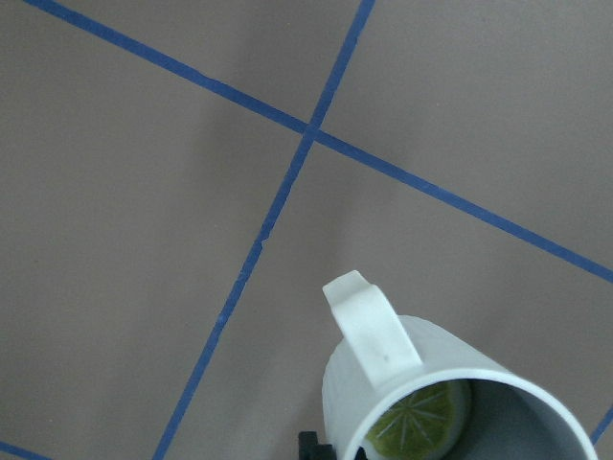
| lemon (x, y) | (421,429) |
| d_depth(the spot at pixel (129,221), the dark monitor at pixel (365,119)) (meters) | not in the image |
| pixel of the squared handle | (371,332) |
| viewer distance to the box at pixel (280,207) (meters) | no box in this image |
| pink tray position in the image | not in frame |
